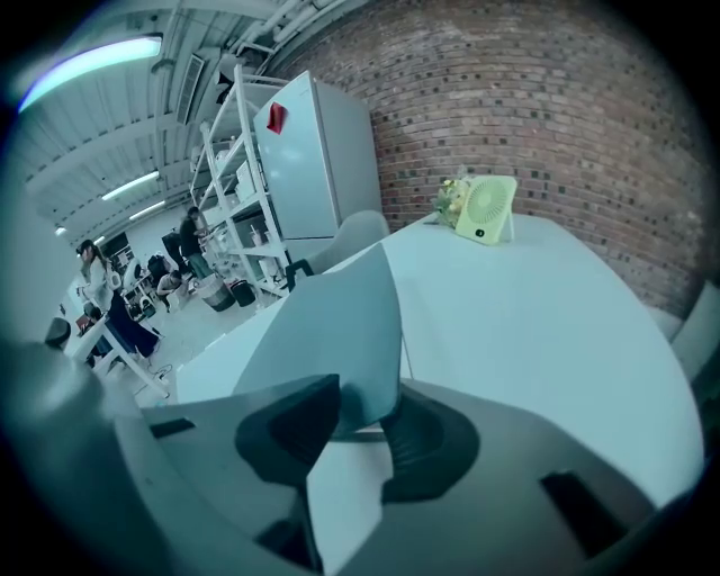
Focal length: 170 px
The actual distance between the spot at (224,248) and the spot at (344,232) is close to 220 cm.
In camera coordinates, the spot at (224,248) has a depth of 196 cm.
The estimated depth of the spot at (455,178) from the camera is 88 cm.
